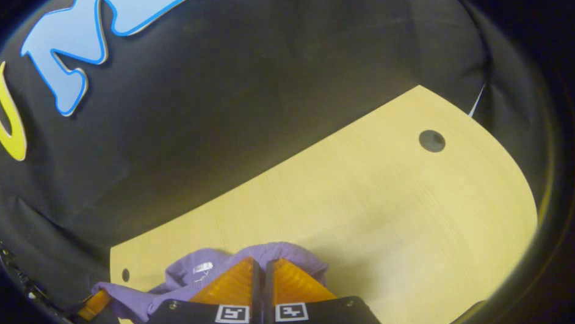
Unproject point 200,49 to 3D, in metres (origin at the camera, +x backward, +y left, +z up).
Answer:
(-0.204, 0.101, 0.169)

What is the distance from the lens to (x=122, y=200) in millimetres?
351

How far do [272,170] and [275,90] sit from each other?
8.70 inches

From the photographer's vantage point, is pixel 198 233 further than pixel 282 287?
Yes

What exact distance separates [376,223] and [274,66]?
1.021 feet

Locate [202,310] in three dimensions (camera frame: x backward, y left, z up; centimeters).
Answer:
(-5.4, 3.1, -6.7)

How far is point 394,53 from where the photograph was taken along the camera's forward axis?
12.28 inches

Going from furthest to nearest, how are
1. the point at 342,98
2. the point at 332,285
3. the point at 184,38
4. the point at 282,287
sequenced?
the point at 342,98
the point at 332,285
the point at 184,38
the point at 282,287

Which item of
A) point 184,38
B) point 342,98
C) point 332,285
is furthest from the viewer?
point 342,98

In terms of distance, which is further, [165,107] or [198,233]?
[198,233]

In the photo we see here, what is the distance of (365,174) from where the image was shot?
0.36m

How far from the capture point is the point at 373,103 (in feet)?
1.28

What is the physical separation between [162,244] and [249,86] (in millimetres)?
531

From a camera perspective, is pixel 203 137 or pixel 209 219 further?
pixel 209 219

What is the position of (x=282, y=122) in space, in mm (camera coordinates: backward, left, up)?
(-344, 7, 78)

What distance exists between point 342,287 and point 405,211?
168mm

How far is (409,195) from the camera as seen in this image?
0.30 m

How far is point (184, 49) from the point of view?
0.19m

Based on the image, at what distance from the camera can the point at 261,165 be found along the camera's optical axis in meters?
0.41

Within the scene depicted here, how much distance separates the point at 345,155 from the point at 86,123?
485 mm

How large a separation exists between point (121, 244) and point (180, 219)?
0.41 meters

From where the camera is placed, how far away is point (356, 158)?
0.39 m

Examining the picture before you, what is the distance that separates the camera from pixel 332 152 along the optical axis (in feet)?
1.39
